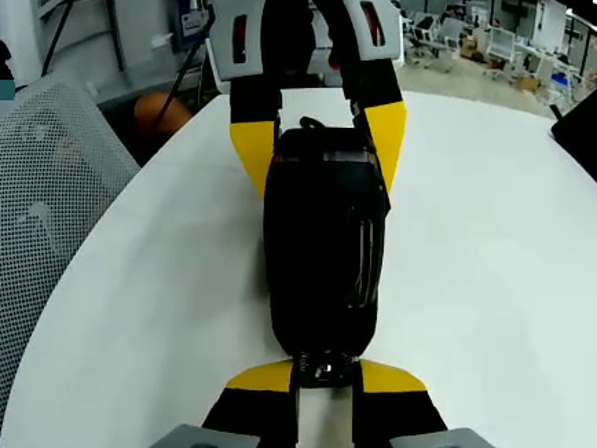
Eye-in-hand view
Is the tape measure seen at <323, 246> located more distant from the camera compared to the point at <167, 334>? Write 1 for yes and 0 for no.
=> 0
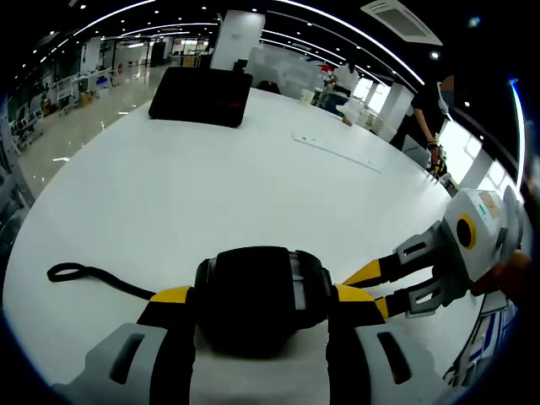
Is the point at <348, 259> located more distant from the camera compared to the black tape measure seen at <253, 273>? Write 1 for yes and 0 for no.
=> 1
